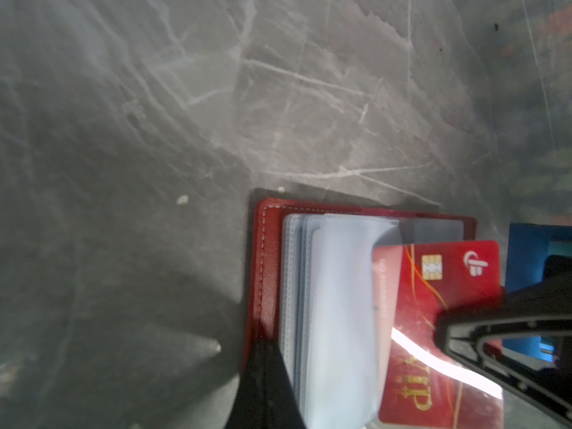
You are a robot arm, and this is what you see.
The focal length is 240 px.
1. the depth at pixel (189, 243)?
Approximately 80 millimetres.
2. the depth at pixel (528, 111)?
Approximately 234 millimetres.
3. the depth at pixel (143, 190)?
Approximately 72 millimetres.
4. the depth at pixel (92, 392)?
Approximately 67 millimetres.
